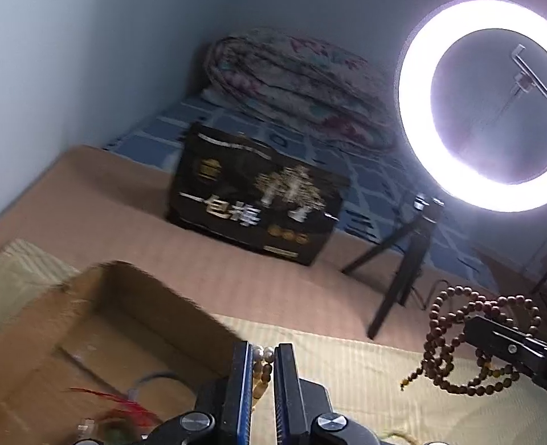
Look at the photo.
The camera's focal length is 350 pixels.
Ranking the point at column 63, row 222 and the cardboard box at column 32, row 360 by depth, the farther comes out as the point at column 63, row 222.
The point at column 494, row 221 sits 1.721 m from the camera.
Looking at the point at column 245, row 295 and the point at column 283, row 246, what sits nearer the lens is the point at column 245, row 295.
